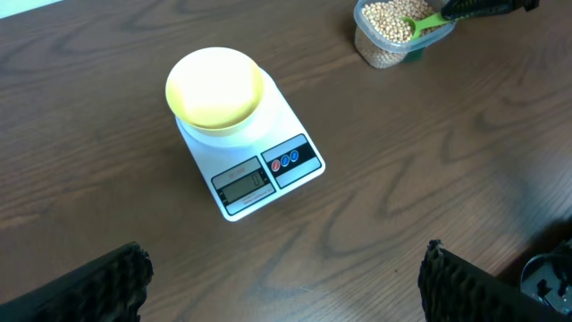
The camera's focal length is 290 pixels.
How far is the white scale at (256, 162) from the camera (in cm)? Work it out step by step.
Real span ≈ 15.0 cm
Opposite edges: (202, 173), (297, 118)
Apparent span = √((297 - 202)² + (173 - 118)²) = 110 px
Distance = focal length · real span / apparent span = 290 · 15.0 / 110 = 39.5 cm
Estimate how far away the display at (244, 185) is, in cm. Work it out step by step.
Real span ≈ 5.0 cm
Opposite edges: (225, 196), (260, 177)
Apparent span = √((260 - 225)² + (196 - 177)²) = 40 px
Distance = focal length · real span / apparent span = 290 · 5.0 / 40 = 36.2 cm
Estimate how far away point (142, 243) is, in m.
0.353
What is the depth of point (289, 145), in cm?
39.8
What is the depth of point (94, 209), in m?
0.362
